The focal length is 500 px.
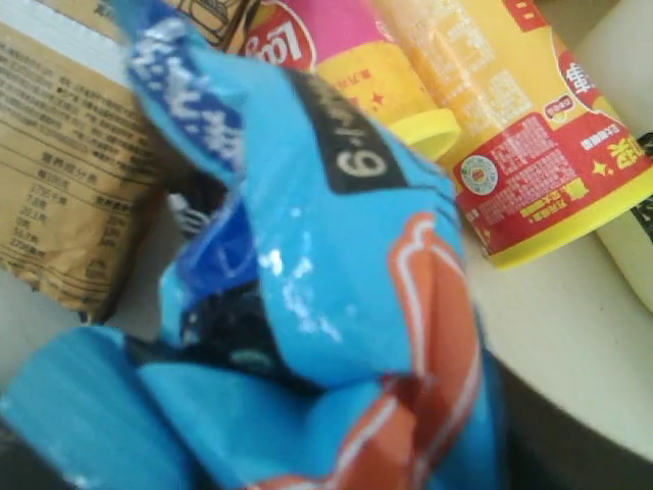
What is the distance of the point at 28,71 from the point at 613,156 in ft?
0.593

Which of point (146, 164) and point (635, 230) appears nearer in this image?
point (146, 164)

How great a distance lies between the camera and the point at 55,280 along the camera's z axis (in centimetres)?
15.3

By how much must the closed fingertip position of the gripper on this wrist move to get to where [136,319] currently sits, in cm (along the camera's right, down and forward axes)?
(-6.5, 0.1, 5.6)

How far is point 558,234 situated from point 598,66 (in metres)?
0.090

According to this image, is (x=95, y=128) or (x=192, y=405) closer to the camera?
(x=192, y=405)

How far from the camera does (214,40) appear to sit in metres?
0.144

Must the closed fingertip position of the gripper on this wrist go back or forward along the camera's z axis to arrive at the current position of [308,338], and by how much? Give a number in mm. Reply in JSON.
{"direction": "back", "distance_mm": 44}

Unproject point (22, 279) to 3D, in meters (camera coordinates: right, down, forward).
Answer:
(-0.092, 0.017, 0.154)

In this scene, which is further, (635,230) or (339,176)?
(635,230)

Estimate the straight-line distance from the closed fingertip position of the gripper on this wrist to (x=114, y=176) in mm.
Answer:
79

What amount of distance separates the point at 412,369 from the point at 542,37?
0.153 m

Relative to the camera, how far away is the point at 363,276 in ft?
0.243

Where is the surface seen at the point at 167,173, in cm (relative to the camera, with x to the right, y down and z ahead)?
(-4.8, -1.5, 15.3)

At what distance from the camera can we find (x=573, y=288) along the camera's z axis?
0.753 ft

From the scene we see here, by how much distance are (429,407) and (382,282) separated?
20mm

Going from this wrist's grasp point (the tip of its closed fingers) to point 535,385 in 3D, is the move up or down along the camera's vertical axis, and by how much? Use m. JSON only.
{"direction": "down", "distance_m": 0.034}

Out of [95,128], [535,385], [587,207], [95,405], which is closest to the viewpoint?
[95,405]

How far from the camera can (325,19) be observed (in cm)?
15.8

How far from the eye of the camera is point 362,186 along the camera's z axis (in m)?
0.080

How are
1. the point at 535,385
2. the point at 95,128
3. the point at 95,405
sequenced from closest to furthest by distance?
the point at 95,405 → the point at 95,128 → the point at 535,385

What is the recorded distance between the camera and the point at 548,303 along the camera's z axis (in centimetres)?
22.3

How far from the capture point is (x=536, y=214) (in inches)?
6.83

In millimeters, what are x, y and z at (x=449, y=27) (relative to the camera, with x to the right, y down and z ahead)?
(45, -71, 183)

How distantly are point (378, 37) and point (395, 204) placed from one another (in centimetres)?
10.2

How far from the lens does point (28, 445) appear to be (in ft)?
0.206

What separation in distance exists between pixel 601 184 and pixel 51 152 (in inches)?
6.63
